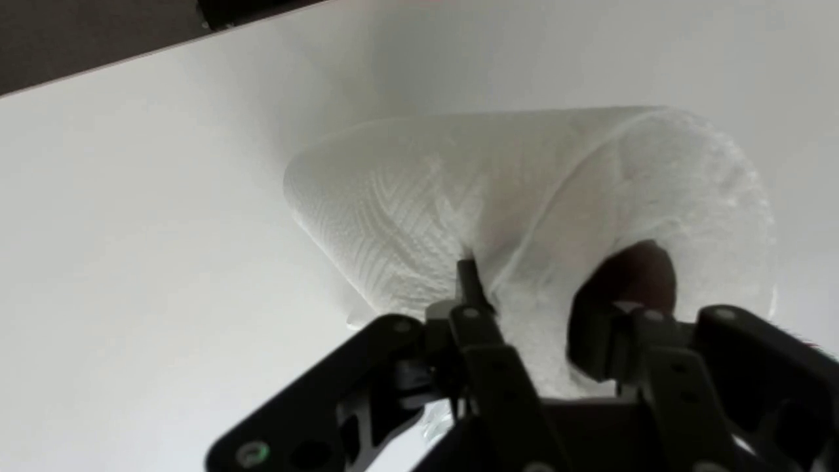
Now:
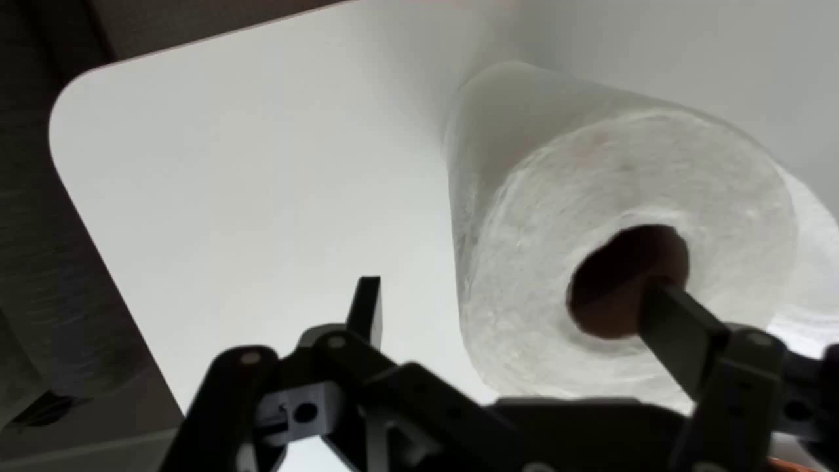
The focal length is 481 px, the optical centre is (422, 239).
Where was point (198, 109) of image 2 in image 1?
[16, 167]
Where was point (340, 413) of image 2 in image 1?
on the gripper
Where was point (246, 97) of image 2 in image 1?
[75, 149]
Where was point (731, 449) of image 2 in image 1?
on the gripper
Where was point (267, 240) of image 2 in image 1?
[119, 308]
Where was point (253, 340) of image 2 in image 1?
[116, 423]
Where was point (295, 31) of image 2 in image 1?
[125, 74]
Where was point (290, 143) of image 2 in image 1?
[133, 197]
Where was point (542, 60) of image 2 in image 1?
[402, 93]
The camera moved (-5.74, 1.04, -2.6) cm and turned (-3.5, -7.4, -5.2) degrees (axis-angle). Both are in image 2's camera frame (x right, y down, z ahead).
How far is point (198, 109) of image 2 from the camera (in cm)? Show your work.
In image 1: (16, 167)
Lens distortion: small
Corrected for the turn = (16, 167) rotated by (3.5, 7.4, 5.2) degrees = (117, 114)
Disparity in x = 117 - 198 = -81 px
Pixels from centre = 117 - 422 = -305 px
Depth = (focal length * move right - pixels from centre * move ahead) / disparity = (481 * (-5.74) - (-305) * (-2.6)) / (-81) = (-2760.94 - 793) / (-81) = -3553.94 / (-81) = 43.9 cm
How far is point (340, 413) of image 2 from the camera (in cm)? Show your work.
In image 1: it moves with the camera, so can't triangulate
Estimated depth ≈ 11.8 cm
